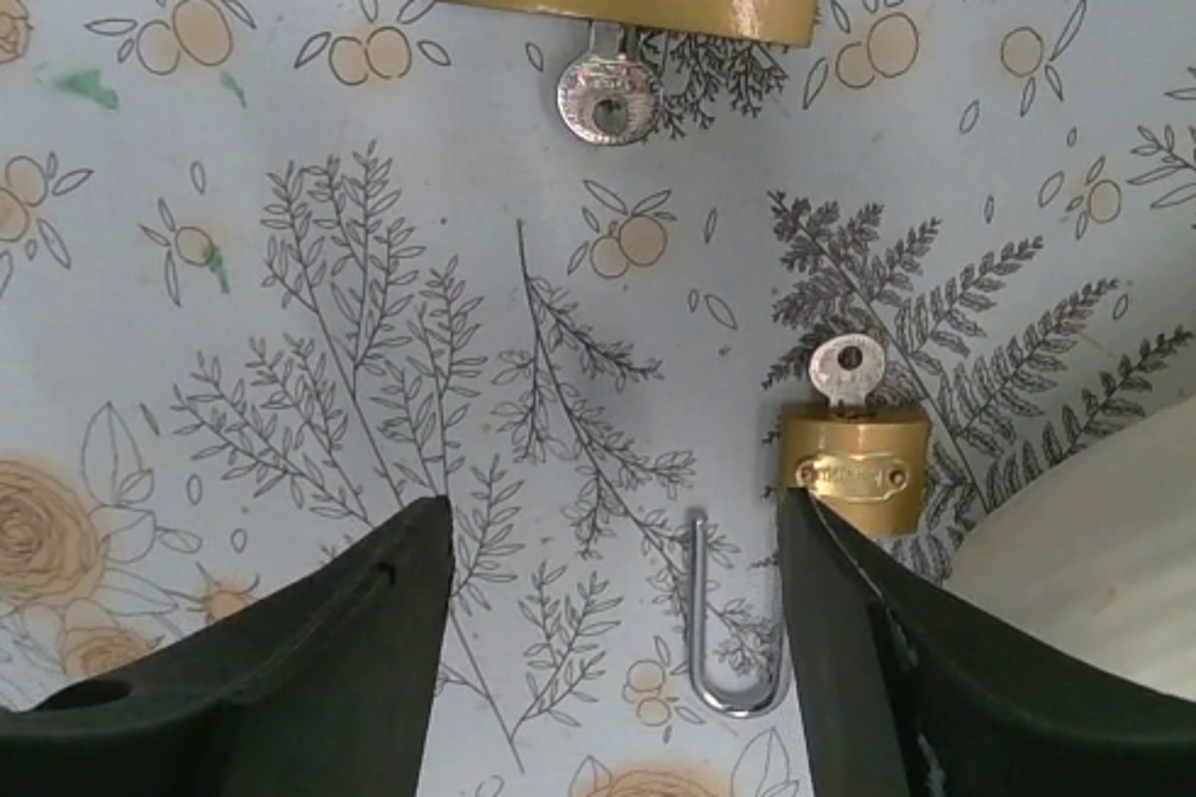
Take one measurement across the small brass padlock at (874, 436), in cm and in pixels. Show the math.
Actual size ~ 2.9 cm
Opposite edges: (783, 429), (926, 441)
Size in pixels = sqrt((926 - 783)**2 + (441 - 429)**2) = 144 px
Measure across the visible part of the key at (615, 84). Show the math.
Actual size ~ 1.8 cm
Opposite edges: (559, 84), (658, 84)
Size in pixels = 658 - 559 = 99 px
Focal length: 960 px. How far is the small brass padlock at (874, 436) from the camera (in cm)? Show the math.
Distance from the camera = focal length * actual size / size in pixels = 960 * 2.9 / 144 = 19.3 cm
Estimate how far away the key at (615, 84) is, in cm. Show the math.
Distance from the camera = focal length * actual size / size in pixels = 960 * 1.8 / 99 = 17.5 cm
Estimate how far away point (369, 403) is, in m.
0.21
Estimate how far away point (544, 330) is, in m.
0.20
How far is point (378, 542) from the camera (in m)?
0.12
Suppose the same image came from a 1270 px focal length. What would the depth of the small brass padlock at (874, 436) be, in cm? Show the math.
Distance from the camera = focal length * actual size / size in pixels = 1270 * 2.9 / 144 = 25.6 cm
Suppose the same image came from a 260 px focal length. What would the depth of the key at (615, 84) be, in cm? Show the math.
Distance from the camera = focal length * actual size / size in pixels = 260 * 1.8 / 99 = 4.7 cm
